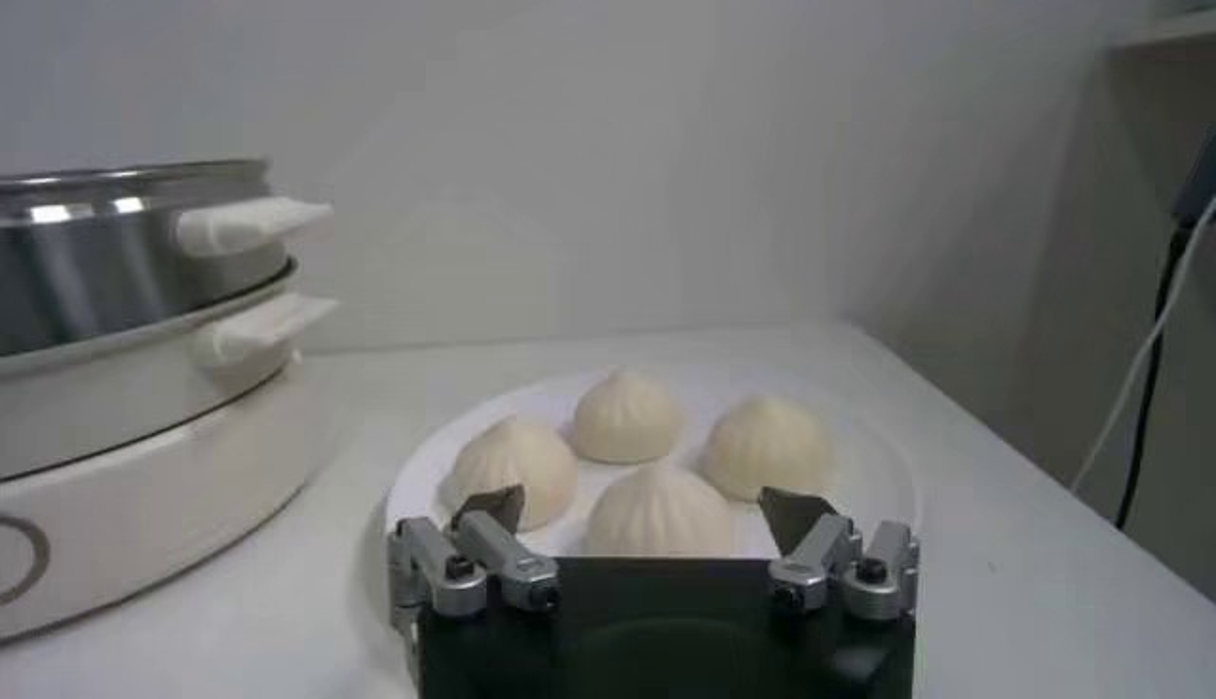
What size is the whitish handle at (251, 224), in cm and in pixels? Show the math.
Physical size ≈ 9.3 cm
Endpoints: (178, 237), (331, 212)
Size in the image = sqrt((331 - 178)^2 + (237 - 212)^2) = 155 px
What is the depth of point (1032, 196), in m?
0.74
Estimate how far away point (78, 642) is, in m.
0.32
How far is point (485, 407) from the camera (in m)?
0.48
